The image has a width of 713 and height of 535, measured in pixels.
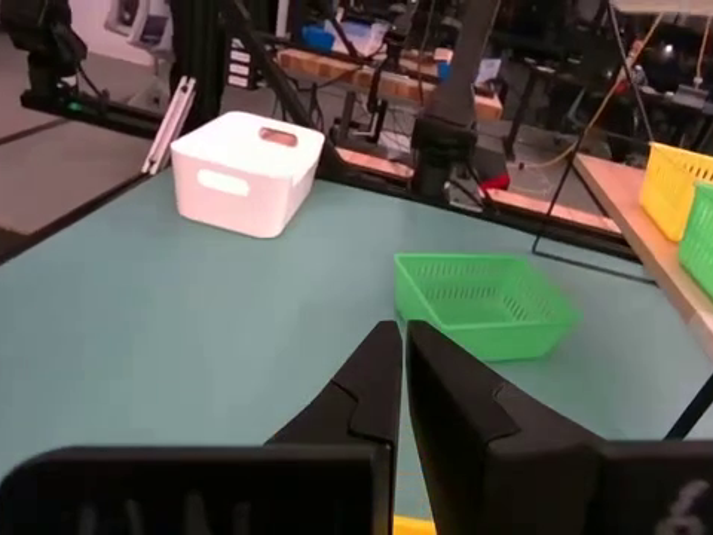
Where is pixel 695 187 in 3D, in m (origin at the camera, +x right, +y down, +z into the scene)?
(0.243, -0.057, 0.340)

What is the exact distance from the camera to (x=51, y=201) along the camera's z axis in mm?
2183

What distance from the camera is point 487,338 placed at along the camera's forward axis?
41.3 centimetres

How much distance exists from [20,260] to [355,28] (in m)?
1.767

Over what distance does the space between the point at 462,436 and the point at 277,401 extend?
12.12 inches

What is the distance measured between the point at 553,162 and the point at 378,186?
3161 mm

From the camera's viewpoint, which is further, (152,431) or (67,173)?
(67,173)

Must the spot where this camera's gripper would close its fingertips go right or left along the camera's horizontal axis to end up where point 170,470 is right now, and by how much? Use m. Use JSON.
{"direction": "left", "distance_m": 0.026}

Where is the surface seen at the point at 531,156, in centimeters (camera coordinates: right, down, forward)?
(127.5, -80.7, 351.6)

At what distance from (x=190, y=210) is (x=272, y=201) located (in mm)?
97

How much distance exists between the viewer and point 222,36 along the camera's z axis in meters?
0.693

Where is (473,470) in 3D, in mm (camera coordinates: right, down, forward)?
(16, 28, 66)

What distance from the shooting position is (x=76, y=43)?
724 millimetres

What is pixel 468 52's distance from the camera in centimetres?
64.9

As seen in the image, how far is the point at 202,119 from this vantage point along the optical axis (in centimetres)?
71.4

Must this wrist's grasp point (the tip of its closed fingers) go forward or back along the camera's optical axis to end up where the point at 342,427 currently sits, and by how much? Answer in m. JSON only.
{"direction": "back", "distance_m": 0.046}

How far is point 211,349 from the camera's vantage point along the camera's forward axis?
39.0 centimetres

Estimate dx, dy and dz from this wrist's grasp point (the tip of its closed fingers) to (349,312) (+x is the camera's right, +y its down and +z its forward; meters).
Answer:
(-0.019, 0.025, 0.360)

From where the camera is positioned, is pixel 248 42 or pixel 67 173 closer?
pixel 248 42

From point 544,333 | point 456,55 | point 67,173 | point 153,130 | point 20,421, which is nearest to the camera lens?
point 20,421

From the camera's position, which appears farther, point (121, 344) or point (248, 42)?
point (248, 42)

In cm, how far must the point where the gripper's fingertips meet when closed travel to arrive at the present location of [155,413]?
27.8

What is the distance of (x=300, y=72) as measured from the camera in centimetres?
167.9

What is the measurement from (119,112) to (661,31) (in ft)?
13.705

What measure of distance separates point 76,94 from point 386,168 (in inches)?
19.61

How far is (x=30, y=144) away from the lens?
261.1cm

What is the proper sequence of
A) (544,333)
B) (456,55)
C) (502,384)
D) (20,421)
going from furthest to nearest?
(456,55)
(544,333)
(20,421)
(502,384)
